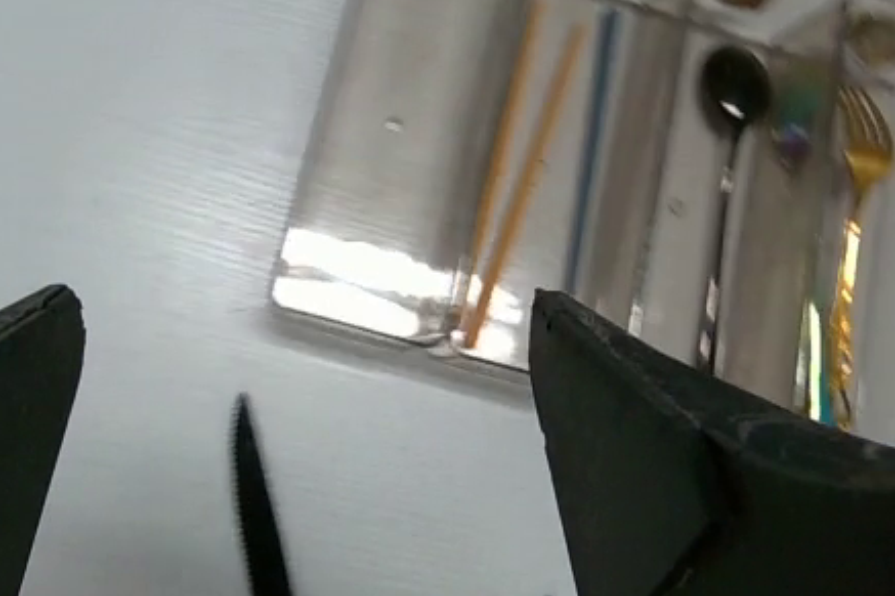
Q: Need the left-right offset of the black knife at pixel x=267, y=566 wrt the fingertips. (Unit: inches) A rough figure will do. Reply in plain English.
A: Maybe 1 inch left.
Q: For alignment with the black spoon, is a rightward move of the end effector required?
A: yep
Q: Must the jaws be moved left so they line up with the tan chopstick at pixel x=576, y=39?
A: nope
